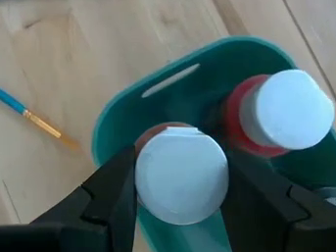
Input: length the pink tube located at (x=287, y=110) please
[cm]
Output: ~4.2 cm
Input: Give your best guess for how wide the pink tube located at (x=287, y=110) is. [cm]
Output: ~2.6 cm
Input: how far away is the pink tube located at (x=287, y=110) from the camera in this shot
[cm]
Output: ~10.4 cm
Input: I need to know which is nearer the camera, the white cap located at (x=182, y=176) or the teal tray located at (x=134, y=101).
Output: The white cap
